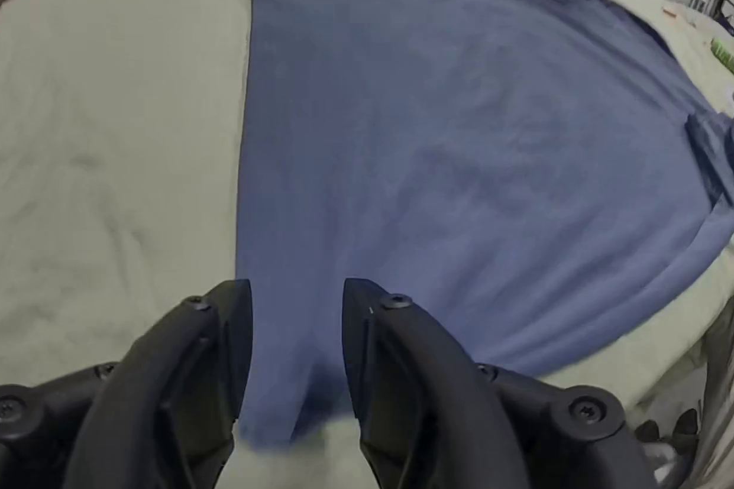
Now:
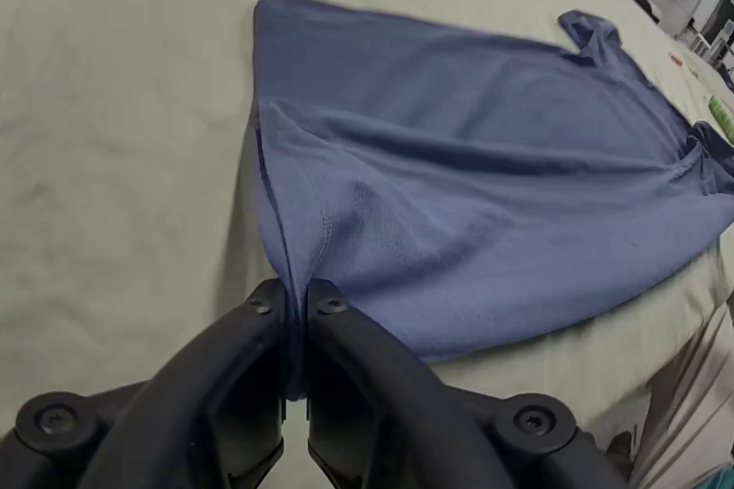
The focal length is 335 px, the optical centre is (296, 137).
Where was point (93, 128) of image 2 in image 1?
[78, 149]
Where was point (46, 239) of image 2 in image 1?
[33, 249]
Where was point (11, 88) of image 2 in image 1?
[7, 125]
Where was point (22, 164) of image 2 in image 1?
[15, 187]
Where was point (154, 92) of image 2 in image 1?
[132, 112]
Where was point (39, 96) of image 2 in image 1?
[32, 128]
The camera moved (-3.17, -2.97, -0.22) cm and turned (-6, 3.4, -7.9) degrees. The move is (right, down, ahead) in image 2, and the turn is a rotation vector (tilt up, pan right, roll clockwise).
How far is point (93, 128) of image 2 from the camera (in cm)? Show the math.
Same point in image 1: (78, 149)
Lens distortion: too large to triangulate
Depth by eye ~ 20.5 cm
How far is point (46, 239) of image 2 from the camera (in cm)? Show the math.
Same point in image 1: (33, 249)
Lens distortion: too large to triangulate
Depth by eye ~ 15.4 cm
